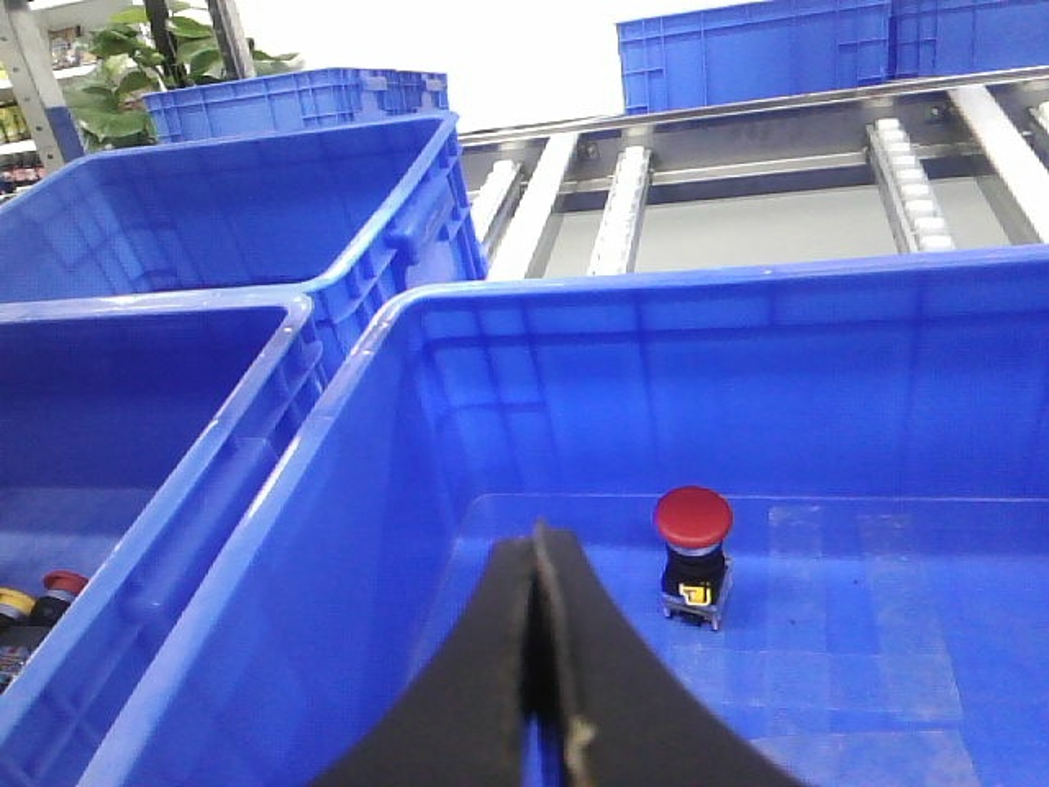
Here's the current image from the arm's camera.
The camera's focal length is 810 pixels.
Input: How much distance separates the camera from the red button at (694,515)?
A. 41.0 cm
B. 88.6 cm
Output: A.
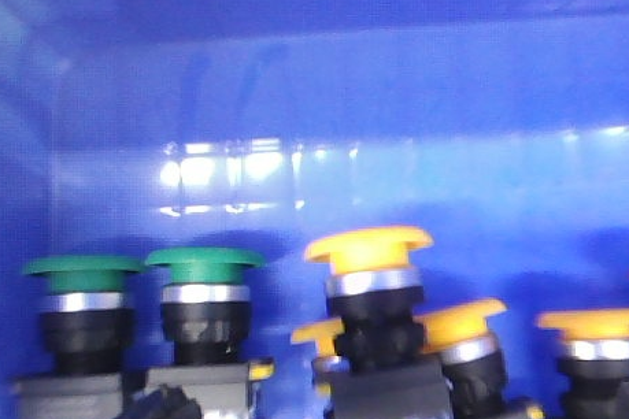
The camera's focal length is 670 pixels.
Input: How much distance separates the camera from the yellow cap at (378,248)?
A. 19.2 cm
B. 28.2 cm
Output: A.
